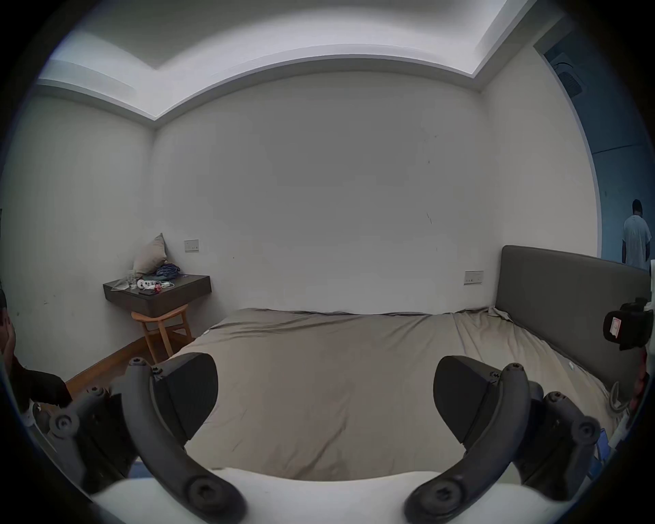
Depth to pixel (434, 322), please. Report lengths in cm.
107.3
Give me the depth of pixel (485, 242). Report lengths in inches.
43.1
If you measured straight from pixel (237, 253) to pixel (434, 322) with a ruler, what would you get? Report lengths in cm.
141.0
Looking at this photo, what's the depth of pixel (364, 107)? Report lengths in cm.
104.5
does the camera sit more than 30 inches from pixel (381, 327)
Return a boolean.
True
